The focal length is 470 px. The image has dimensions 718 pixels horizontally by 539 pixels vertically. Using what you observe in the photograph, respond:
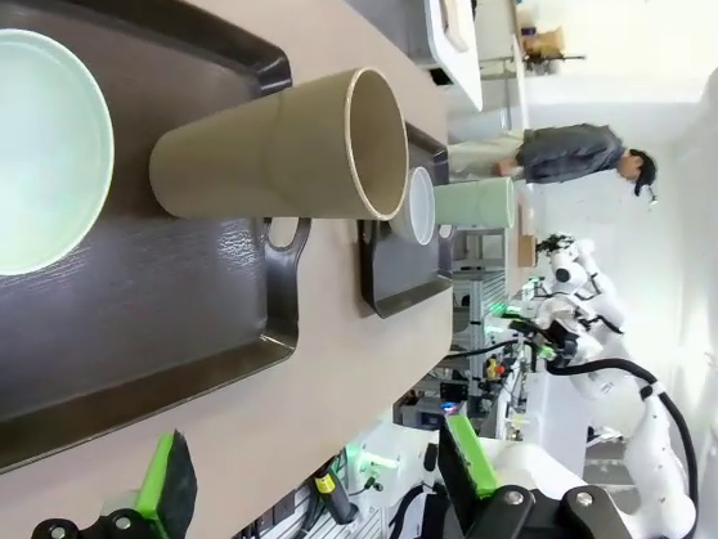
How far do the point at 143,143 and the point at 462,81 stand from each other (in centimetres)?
113.3

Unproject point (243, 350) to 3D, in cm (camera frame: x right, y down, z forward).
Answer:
(-9.8, 6.9, 38.7)

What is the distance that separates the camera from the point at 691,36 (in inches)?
150.80

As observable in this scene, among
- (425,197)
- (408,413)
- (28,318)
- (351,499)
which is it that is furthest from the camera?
(408,413)

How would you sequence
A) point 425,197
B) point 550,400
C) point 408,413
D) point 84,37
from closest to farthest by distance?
point 84,37 < point 425,197 < point 550,400 < point 408,413

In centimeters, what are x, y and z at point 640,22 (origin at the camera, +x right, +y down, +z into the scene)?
(319.9, -282.8, 411.2)

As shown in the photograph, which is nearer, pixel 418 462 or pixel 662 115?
pixel 418 462

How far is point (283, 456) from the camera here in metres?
0.452

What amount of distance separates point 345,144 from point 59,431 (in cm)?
22.2

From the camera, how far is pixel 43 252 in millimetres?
186

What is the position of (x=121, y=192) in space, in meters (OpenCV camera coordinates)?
(-0.157, -0.052, 0.280)

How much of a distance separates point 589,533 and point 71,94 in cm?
27.6

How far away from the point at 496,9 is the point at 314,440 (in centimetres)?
436.2

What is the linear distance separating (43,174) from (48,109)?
0.116ft

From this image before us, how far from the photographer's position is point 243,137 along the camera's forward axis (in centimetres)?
24.9

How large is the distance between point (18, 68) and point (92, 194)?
0.080 m

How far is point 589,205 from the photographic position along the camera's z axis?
5.091 m

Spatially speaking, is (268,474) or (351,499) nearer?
(268,474)

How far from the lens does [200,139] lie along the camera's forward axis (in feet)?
0.884

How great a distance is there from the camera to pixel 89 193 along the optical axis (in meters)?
0.211

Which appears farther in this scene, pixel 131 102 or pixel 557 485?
pixel 557 485

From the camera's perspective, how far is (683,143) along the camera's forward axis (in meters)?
4.127

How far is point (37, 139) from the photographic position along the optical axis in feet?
0.680
